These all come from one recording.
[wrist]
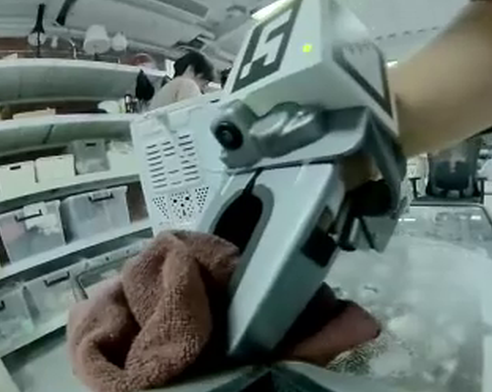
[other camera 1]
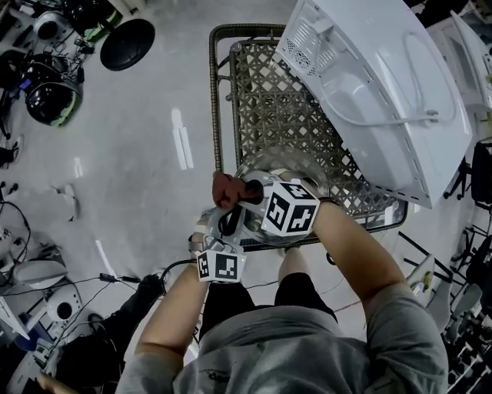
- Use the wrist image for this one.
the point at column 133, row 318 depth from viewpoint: 10.1 centimetres.
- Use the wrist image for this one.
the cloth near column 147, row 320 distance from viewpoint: 9.8 centimetres.
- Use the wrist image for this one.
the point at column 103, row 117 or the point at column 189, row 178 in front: The point at column 189, row 178.
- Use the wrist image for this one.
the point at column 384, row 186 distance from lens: 13.0 centimetres.
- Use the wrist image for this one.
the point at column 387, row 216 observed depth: 13.5 centimetres.
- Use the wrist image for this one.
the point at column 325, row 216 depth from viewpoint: 11.3 centimetres.
